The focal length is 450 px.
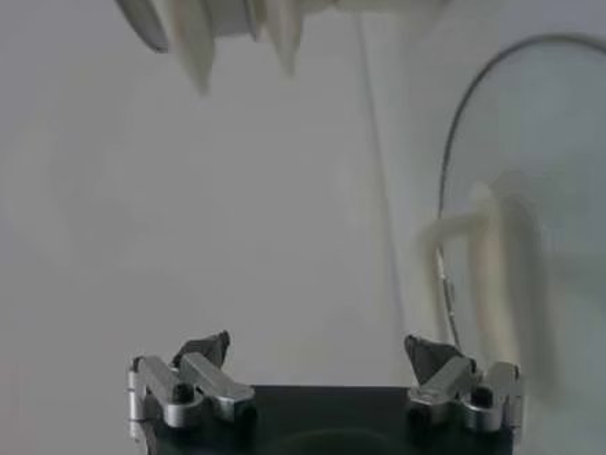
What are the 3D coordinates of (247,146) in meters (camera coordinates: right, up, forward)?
(-0.075, 0.108, 0.611)

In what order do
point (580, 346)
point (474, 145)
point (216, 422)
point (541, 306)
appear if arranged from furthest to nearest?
1. point (474, 145)
2. point (541, 306)
3. point (580, 346)
4. point (216, 422)

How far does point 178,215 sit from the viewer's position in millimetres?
614

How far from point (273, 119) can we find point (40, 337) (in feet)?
1.425

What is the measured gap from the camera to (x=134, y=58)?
60.9cm

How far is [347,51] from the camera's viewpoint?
0.607 metres

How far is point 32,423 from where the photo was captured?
61.6 cm

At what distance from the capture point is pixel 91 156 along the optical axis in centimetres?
60.9

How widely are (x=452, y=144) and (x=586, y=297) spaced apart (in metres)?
0.167

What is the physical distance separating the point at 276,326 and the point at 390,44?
1.234 feet

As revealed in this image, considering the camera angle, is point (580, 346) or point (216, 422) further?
point (580, 346)

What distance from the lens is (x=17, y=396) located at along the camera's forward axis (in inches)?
24.17

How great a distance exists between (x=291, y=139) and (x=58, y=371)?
1.473 feet

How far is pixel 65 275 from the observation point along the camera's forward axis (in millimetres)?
612

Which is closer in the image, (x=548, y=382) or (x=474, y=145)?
(x=548, y=382)

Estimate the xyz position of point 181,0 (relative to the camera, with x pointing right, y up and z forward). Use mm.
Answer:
(-63, 118, 236)

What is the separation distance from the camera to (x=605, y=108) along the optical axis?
192mm

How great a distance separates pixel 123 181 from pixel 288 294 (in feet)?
0.889

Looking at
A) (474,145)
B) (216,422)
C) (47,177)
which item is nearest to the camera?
(216,422)

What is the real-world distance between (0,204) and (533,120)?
643 mm

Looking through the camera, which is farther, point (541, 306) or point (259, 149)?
point (259, 149)

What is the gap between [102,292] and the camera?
0.615 m

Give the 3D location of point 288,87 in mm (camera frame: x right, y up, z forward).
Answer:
(-19, 187, 609)
